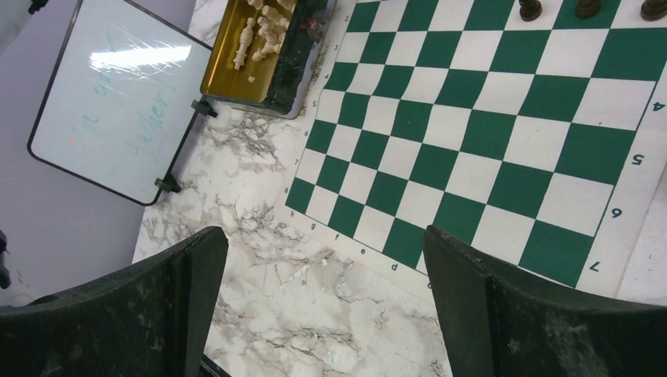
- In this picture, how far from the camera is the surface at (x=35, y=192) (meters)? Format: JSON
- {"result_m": 0.591}
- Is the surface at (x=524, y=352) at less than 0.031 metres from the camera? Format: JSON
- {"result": false}
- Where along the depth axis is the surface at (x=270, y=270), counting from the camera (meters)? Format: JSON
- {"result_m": 0.420}
